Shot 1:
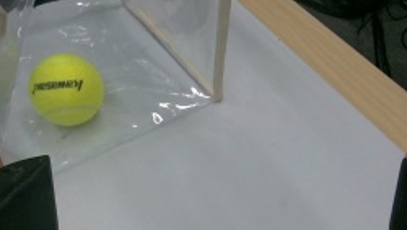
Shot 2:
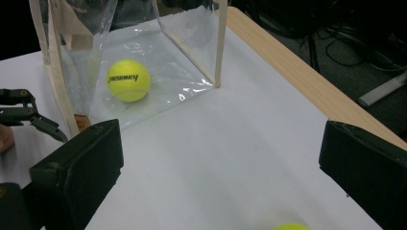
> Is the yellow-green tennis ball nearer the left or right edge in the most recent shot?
left
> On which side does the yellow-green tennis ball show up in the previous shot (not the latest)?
left
